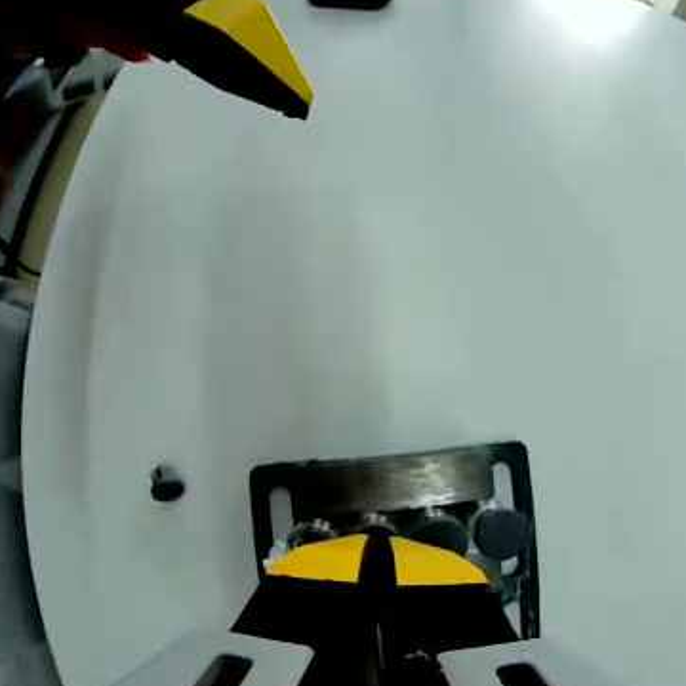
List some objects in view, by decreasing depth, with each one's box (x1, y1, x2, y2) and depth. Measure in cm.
dark metal cylinder: [406, 509, 469, 555], 12.4 cm
dark metal cylinder: [473, 505, 532, 560], 12.1 cm

